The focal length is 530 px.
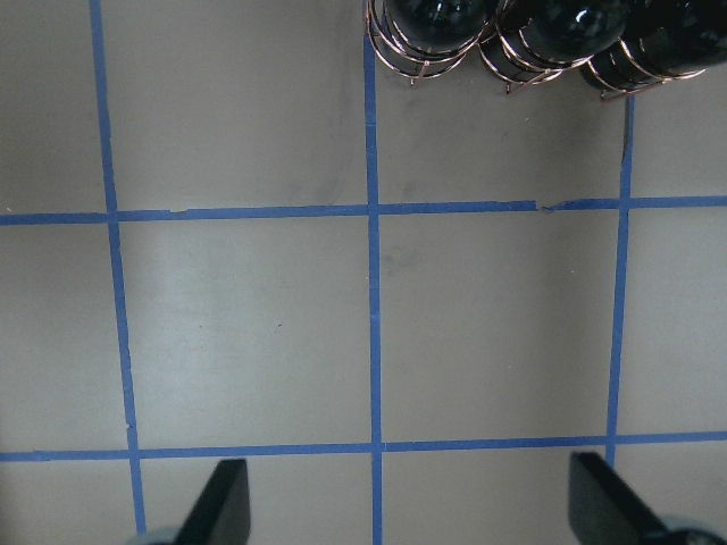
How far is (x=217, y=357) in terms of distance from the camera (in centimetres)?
51.4

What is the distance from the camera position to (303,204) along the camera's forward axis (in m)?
0.492

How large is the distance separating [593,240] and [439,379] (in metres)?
0.200

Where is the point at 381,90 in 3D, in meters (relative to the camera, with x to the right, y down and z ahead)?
(0.010, -0.162, 0.476)

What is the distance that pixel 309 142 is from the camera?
48.3cm

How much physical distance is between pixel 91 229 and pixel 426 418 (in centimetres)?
37.1

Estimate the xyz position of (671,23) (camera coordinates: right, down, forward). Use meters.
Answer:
(0.189, -0.154, 0.326)

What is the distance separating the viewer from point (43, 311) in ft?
1.656

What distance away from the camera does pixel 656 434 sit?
531mm

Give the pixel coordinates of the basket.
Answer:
(409, 58)

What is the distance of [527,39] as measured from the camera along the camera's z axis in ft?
1.130

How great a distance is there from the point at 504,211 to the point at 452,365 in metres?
0.157

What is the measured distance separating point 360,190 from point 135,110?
8.53 inches

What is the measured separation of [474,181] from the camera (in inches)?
19.28

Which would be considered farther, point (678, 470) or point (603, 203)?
point (678, 470)

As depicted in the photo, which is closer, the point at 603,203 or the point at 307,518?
the point at 603,203

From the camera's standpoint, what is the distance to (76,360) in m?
0.513

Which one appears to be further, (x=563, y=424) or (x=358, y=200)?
(x=563, y=424)
